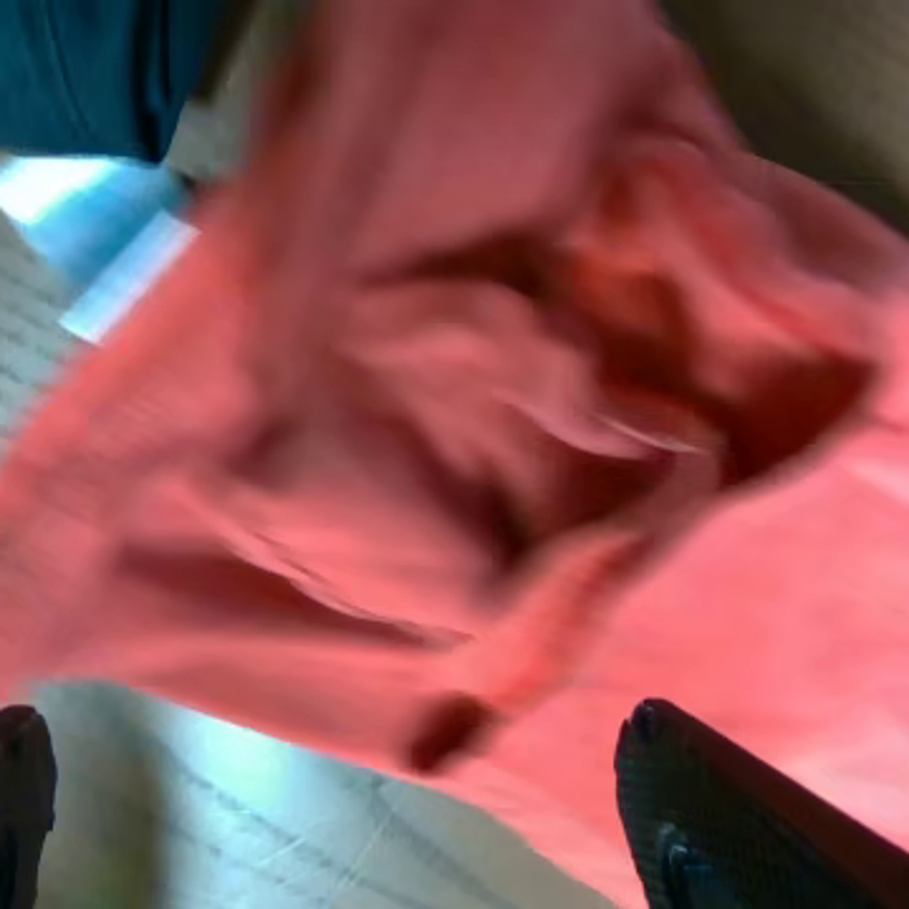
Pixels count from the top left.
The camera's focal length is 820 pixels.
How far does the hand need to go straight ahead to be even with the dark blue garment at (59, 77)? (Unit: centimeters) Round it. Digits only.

7

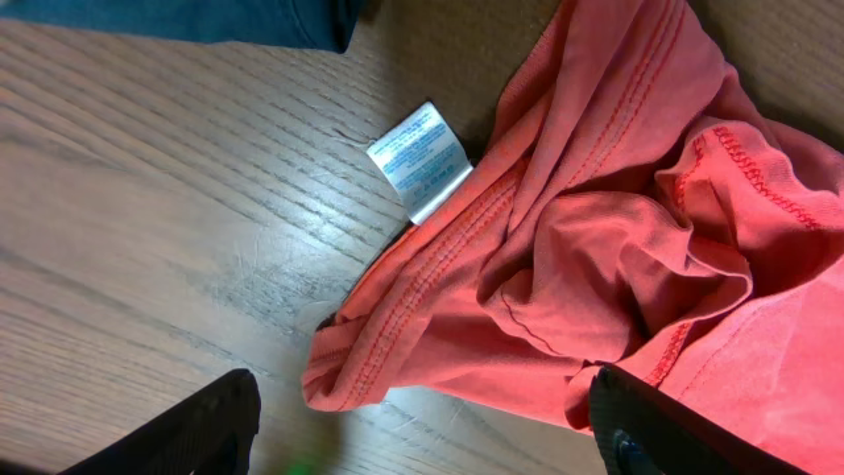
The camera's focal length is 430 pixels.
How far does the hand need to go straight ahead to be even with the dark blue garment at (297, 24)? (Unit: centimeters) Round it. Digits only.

7

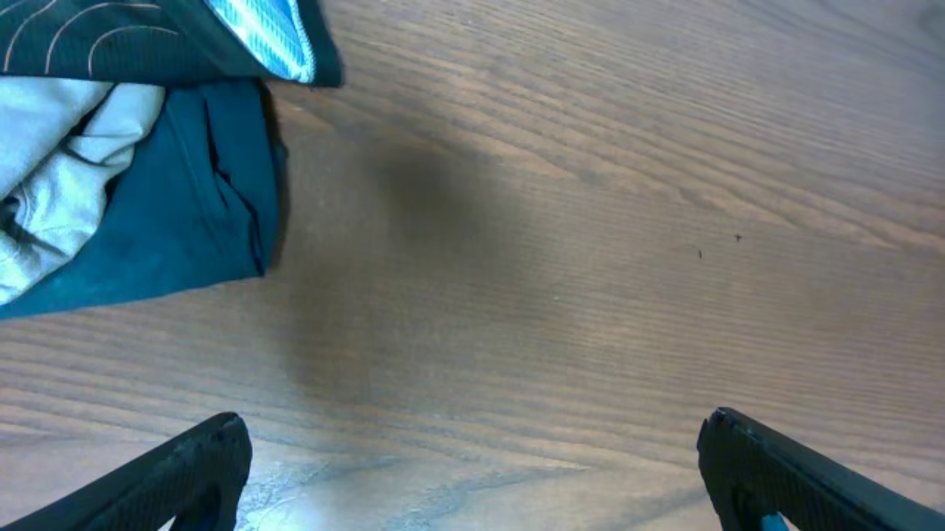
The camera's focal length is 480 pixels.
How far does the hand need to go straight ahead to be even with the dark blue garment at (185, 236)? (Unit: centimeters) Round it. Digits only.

13

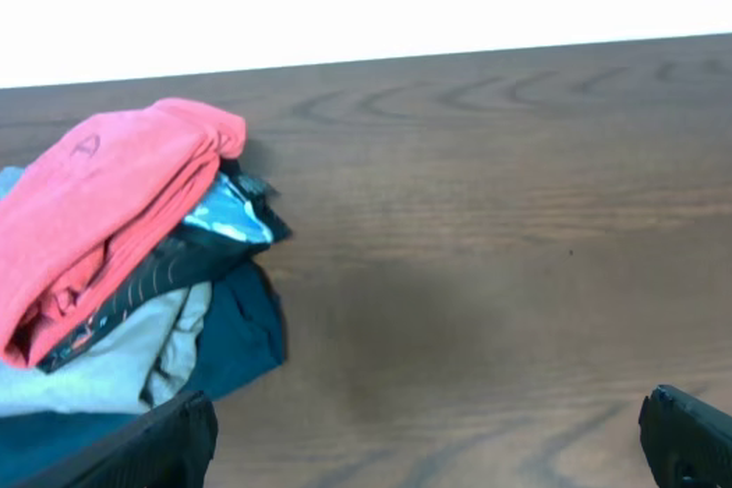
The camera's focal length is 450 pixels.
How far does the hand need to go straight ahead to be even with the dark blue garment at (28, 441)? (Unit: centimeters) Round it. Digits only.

17

